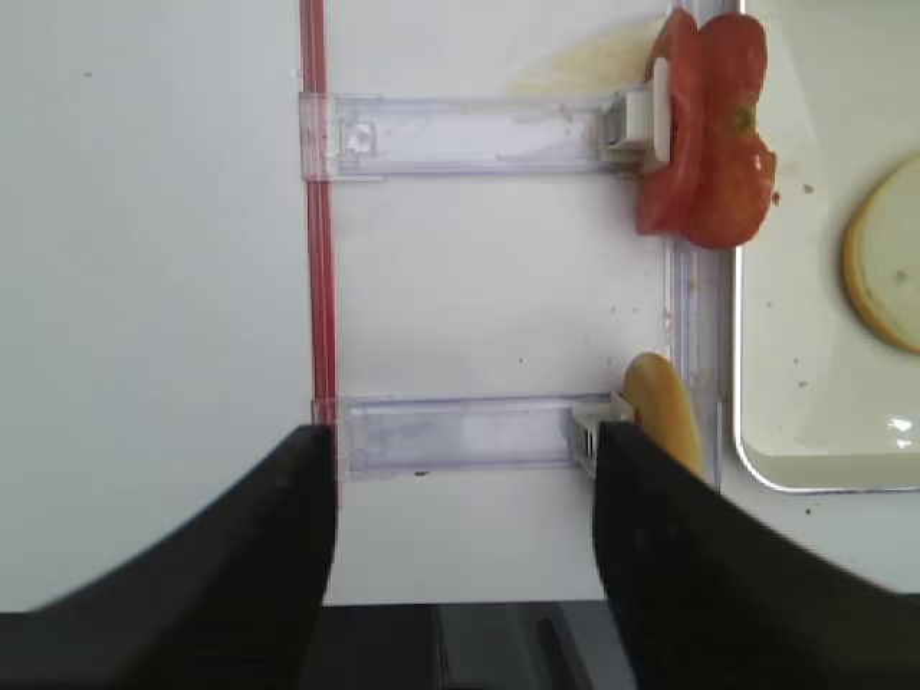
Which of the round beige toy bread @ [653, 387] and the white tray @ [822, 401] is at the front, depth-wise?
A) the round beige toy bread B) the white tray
A) the round beige toy bread
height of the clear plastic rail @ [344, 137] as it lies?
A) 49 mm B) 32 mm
A) 49 mm
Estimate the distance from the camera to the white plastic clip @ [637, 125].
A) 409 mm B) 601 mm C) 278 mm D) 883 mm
C) 278 mm
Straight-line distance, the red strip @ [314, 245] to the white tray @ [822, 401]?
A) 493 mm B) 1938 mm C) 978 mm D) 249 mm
D) 249 mm
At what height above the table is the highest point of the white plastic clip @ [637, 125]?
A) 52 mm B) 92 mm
A) 52 mm
